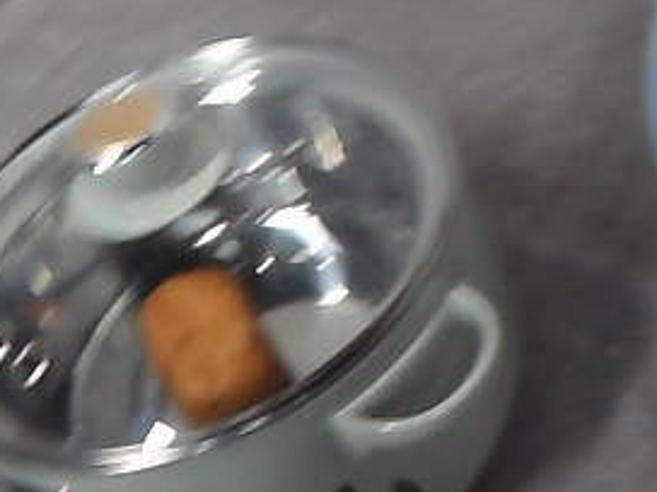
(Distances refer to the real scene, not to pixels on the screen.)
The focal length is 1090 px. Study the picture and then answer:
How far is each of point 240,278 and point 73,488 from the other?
0.177 metres

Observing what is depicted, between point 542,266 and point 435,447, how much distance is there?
7.20 inches

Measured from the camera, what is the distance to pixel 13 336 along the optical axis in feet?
1.615

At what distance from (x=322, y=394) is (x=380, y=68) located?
178 mm

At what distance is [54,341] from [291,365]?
0.385 ft

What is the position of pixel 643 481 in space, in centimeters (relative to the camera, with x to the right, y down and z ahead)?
(13.5, 10.1, 46.2)

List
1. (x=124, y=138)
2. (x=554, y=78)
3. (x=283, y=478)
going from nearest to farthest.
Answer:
1. (x=283, y=478)
2. (x=124, y=138)
3. (x=554, y=78)

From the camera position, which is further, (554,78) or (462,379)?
(554,78)

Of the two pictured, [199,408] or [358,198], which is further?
[358,198]

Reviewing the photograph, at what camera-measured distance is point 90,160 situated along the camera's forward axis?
16.53 inches

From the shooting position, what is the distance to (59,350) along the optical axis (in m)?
0.511

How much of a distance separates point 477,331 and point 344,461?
69 millimetres

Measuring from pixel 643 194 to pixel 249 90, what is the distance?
0.712 ft

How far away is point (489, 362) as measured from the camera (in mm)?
386

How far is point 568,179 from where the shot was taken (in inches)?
23.71

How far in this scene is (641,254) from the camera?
1.798 ft

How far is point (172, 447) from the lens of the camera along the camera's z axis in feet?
1.255

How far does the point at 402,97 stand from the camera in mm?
479

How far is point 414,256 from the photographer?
1.336ft

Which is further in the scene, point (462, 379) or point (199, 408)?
point (199, 408)

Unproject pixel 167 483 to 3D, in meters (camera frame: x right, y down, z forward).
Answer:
(-0.056, 0.084, 0.385)

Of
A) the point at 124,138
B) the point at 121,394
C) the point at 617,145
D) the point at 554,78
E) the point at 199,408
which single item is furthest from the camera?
the point at 554,78

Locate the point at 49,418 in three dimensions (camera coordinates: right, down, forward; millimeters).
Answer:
(-121, 75, 480)
